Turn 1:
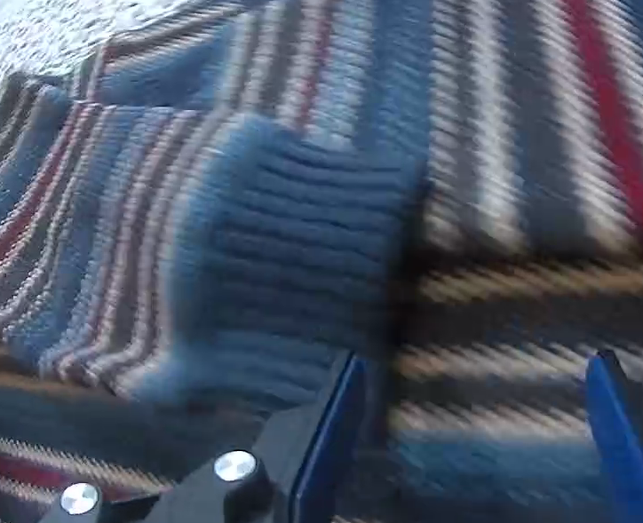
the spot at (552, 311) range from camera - 15 centimeters
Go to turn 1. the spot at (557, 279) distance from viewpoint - 15 centimeters
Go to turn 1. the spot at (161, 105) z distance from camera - 29 centimeters
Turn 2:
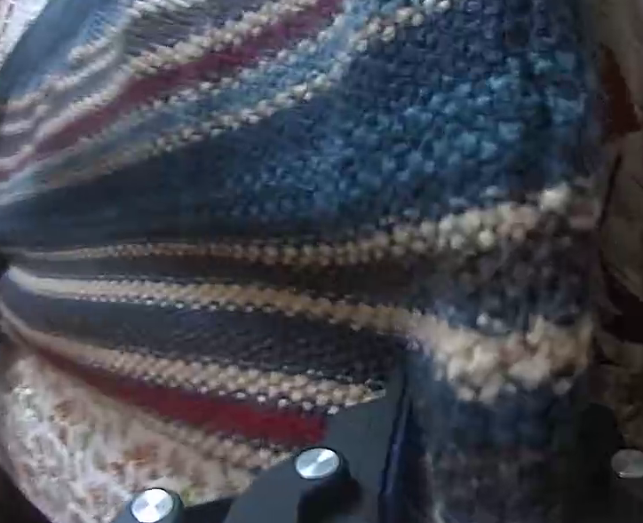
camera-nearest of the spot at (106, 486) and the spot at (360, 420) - the spot at (360, 420)
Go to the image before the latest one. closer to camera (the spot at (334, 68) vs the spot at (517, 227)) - the spot at (517, 227)
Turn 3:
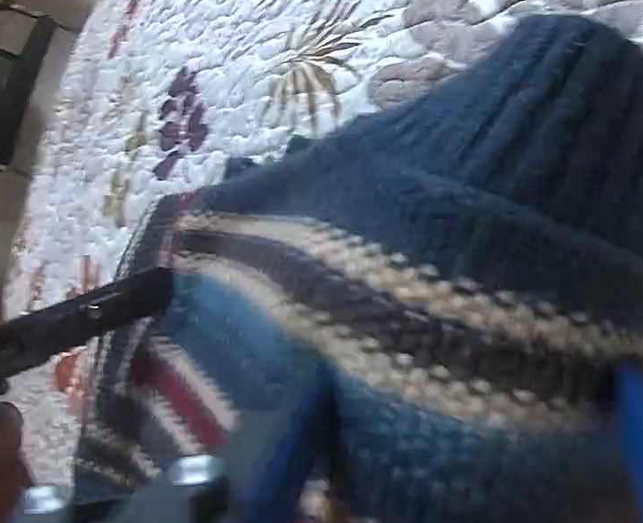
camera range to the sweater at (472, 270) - 10 centimeters
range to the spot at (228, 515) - 8 centimeters
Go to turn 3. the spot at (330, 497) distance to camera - 11 centimeters
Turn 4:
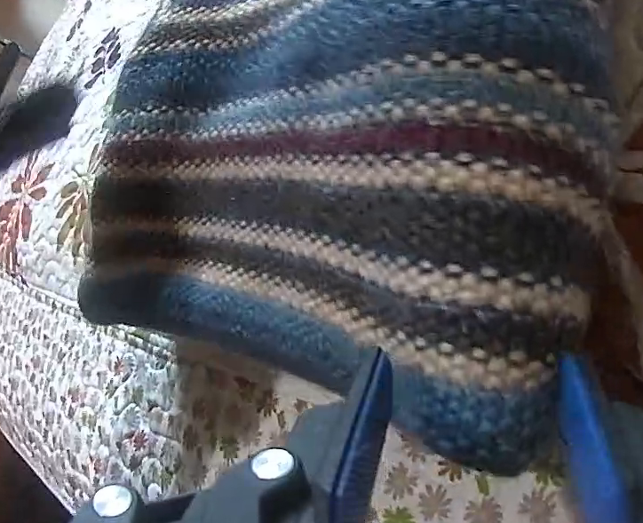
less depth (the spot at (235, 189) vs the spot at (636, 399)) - the spot at (636, 399)
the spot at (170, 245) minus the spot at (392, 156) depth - 11 centimeters
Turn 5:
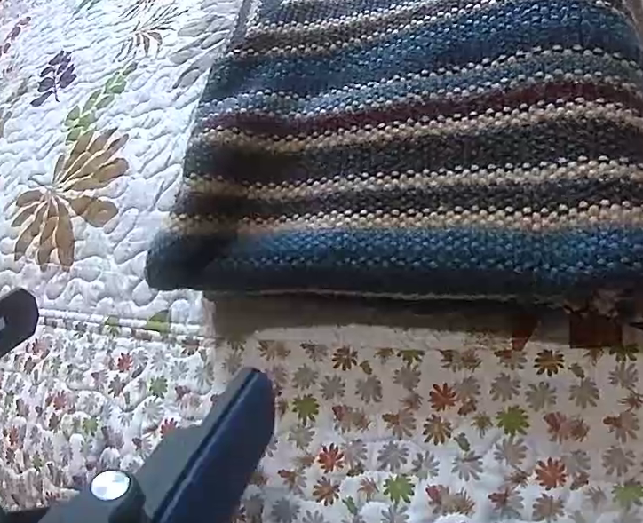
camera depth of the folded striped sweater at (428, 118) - 23 centimeters
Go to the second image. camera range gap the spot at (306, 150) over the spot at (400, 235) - 3 centimeters
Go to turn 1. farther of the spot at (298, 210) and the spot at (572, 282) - the spot at (298, 210)
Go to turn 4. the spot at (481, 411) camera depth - 11 centimeters
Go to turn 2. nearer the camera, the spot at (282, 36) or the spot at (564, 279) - the spot at (564, 279)
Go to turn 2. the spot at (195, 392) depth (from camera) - 16 centimeters
